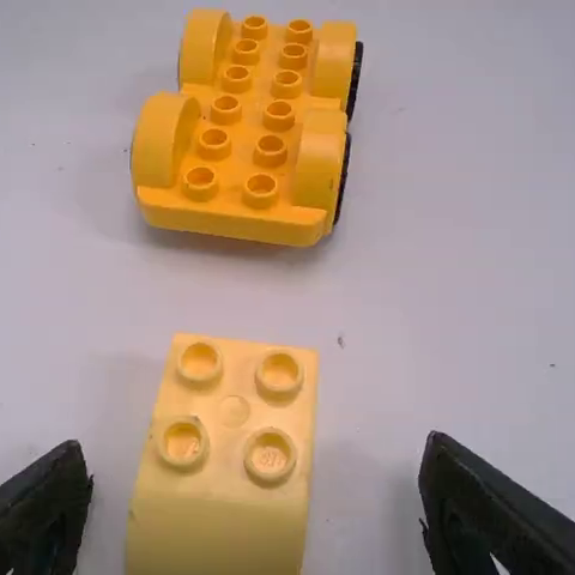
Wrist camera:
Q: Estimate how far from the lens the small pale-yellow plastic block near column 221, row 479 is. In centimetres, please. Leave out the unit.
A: 8.0
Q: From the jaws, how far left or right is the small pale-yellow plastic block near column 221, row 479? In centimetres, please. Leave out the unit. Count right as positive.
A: -0.6
